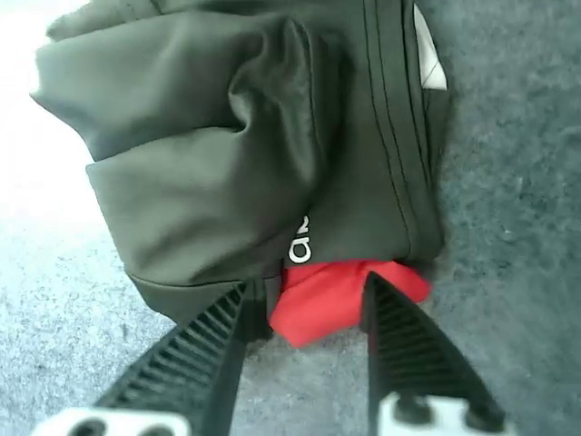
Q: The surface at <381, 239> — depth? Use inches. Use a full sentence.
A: In this image, the depth of the surface at <381, 239> is roughly 8.5 inches.
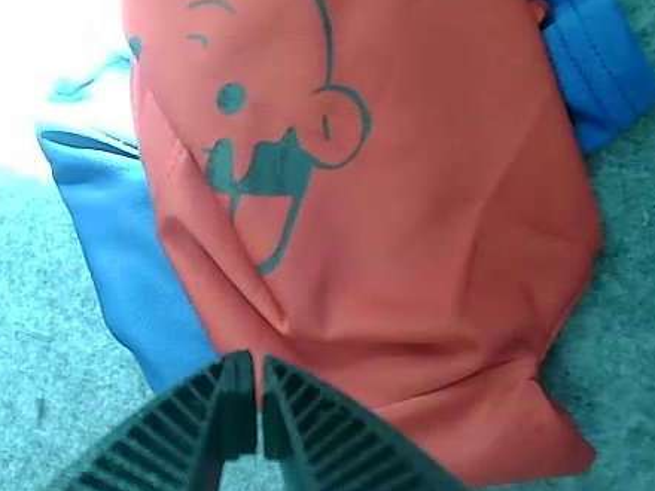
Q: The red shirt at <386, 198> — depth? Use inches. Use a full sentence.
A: In this image, the depth of the red shirt at <386, 198> is roughly 8.8 inches.
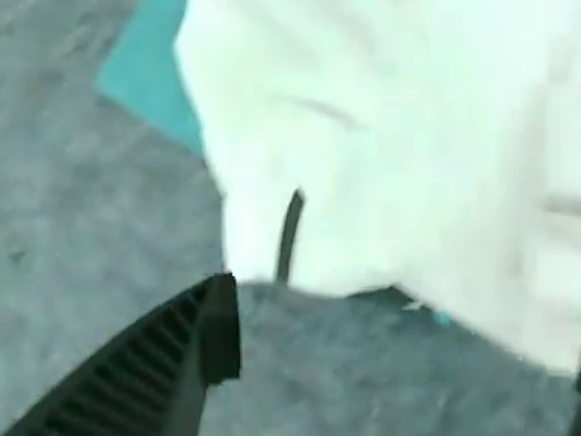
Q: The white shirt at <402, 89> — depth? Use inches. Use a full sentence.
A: In this image, the depth of the white shirt at <402, 89> is roughly 8.2 inches.
